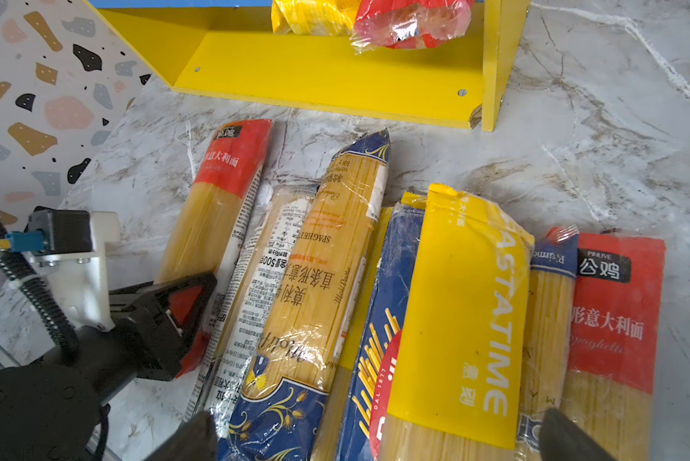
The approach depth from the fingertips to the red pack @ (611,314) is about 4.7 in.
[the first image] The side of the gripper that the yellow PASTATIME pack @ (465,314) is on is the right.
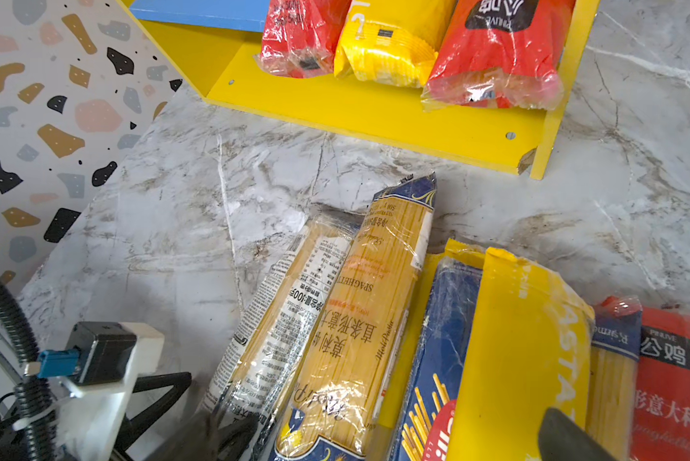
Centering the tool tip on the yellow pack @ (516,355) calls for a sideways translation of 3.5 in to the right.
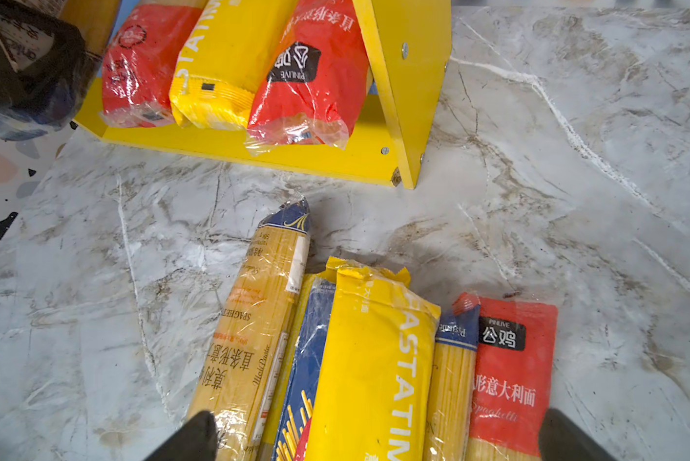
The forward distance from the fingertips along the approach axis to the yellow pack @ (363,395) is 3.7 in.
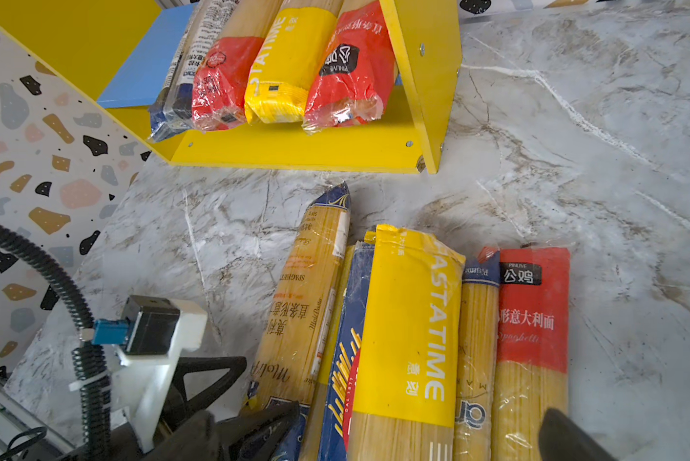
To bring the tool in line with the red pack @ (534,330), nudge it right.
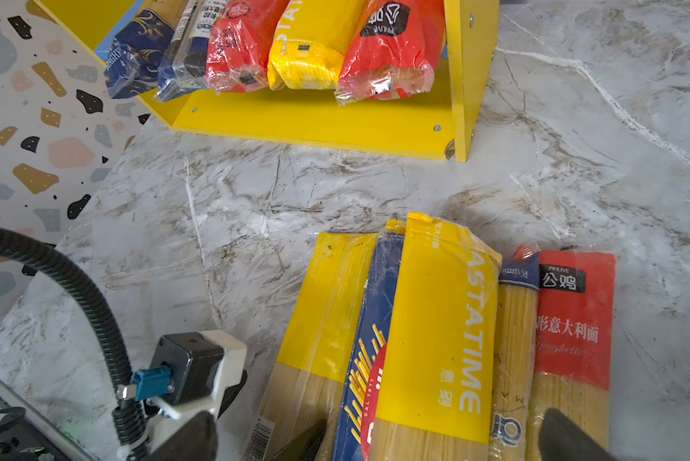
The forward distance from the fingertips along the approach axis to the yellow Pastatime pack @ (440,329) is 4.9 in.
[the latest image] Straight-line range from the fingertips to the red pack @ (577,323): 9.0 in.
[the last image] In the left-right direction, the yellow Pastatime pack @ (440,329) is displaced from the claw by 1.9 in to the right.
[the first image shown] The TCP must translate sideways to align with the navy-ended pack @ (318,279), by 1.9 in to the left.
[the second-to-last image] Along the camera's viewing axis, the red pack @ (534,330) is 11.0 in out.
